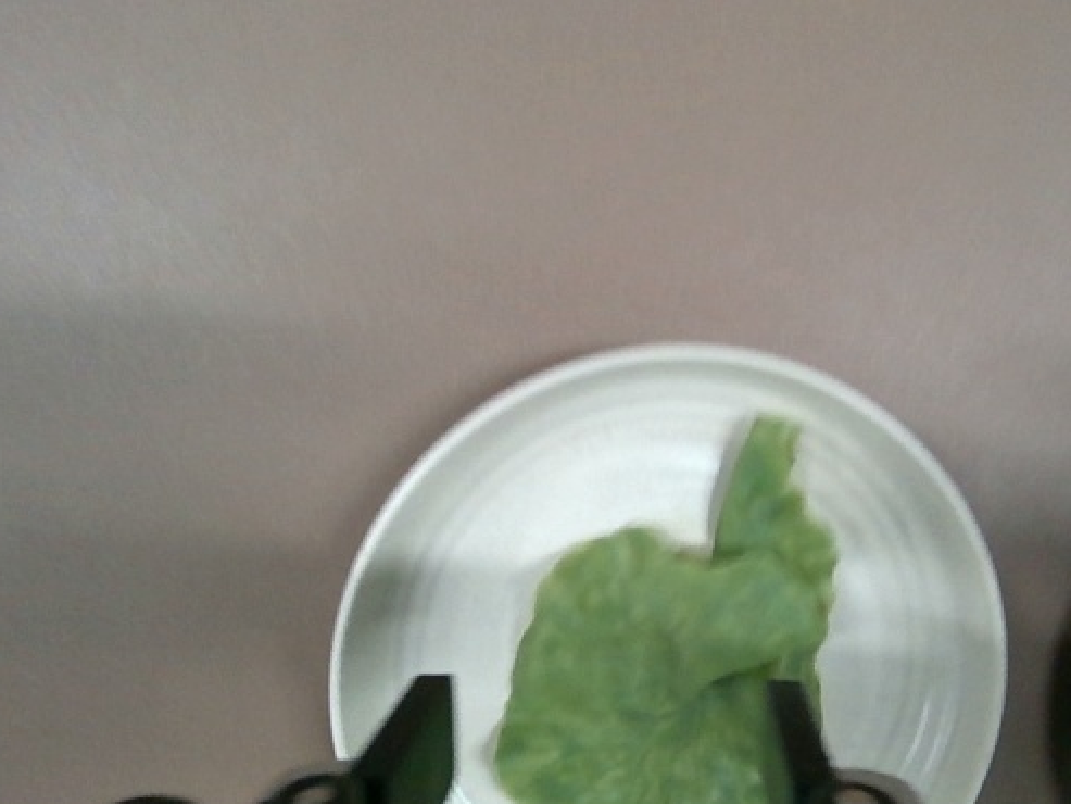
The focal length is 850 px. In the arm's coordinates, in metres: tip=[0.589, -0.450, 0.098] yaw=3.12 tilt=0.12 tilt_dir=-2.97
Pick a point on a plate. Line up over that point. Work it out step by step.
Plate: at (459, 524)
Going straight down, the gripper lands at: (590, 612)
Error right in the picture: about -0.038 m
Error up in the picture: about 0.029 m
Picture right, in the arm's axes = (cos(yaw), sin(yaw)) = (cos(3.12), sin(3.12)) = (-1.000, 0.022)
Picture up, in the arm's axes = (-sin(yaw), cos(yaw)) = (-0.022, -1.000)
Move = error right * picture right + error up * picture up = -0.038 * (-1.000, 0.022) + 0.029 * (-0.022, -1.000) = (0.037, -0.030) m
Target = tip + move = (0.589, -0.450) + (0.037, -0.030) = (0.626, -0.480) m
Length of the move = sqrt(0.037^2 + (-0.030)^2) = 0.048 m
Lined up before moving (within 0.02 m)? 0.048 >= 0.02, so no
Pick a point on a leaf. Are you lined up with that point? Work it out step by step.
Leaf: at (654, 700)
Going straight down, the gripper lands at: (590, 612)
Error right in the picture: about 0.019 m
Error up in the picture: about -0.029 m
Picture right, in the arm's axes = (cos(yaw), sin(yaw)) = (cos(3.12), sin(3.12)) = (-1.000, 0.022)
Picture up, in the arm's axes = (-sin(yaw), cos(yaw)) = (-0.022, -1.000)
Move = error right * picture right + error up * picture up = 0.019 * (-1.000, 0.022) + (-0.029) * (-0.022, -1.000) = (-0.018, 0.029) m
Target = tip + move = (0.589, -0.450) + (-0.018, 0.029) = (0.571, -0.421) m
Length of the move = sqrt((-0.018)^2 + 0.029^2) = 0.034 m
Lined up (within 0.02 m)? 0.034 >= 0.02, so no
